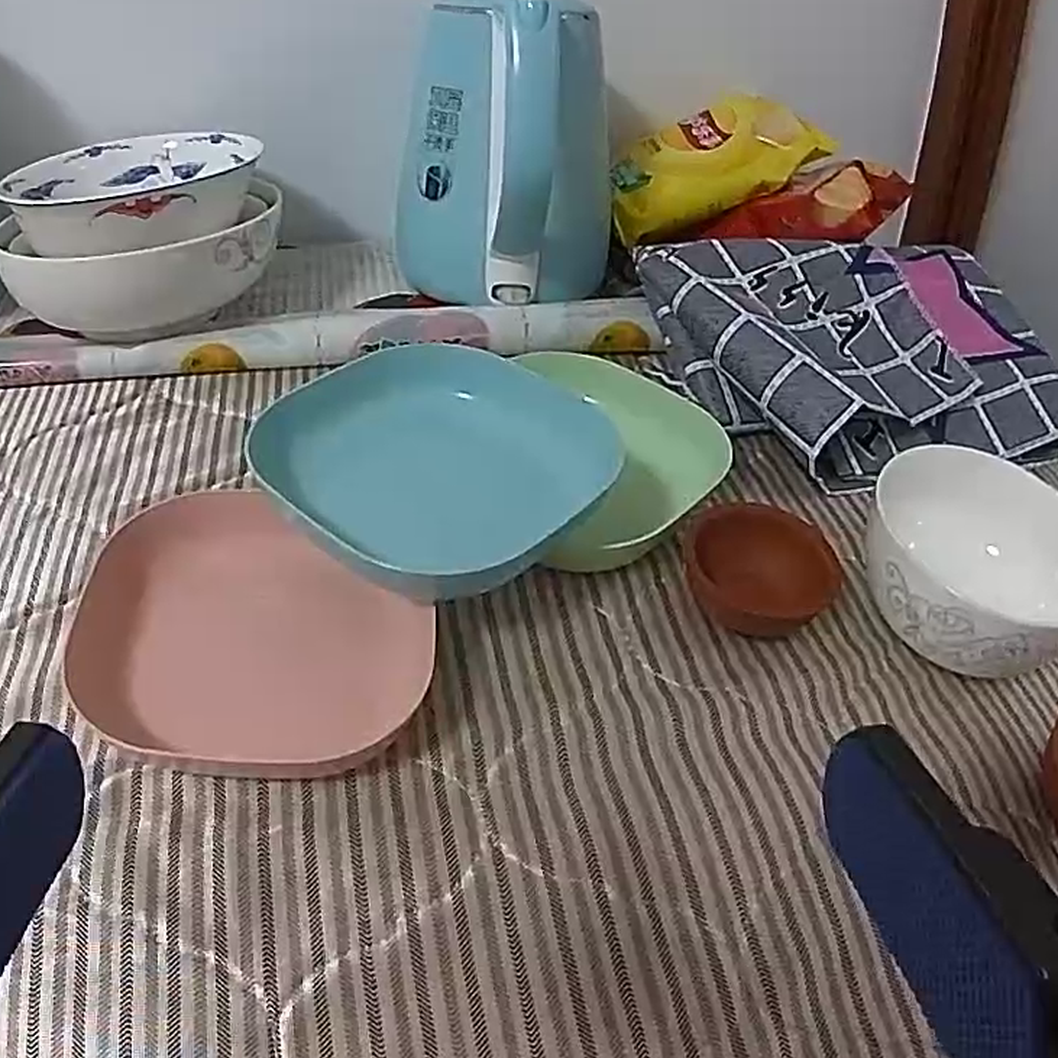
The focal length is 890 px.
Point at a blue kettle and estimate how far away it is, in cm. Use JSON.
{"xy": [507, 128], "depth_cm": 46.0}
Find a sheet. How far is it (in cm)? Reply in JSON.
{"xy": [530, 1029], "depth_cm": 23.8}
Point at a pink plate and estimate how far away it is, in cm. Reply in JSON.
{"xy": [225, 644], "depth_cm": 35.6}
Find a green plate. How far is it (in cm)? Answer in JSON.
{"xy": [675, 447], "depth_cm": 46.0}
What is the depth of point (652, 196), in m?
0.601
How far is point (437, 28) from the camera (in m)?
0.515
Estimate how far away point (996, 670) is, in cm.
32.5
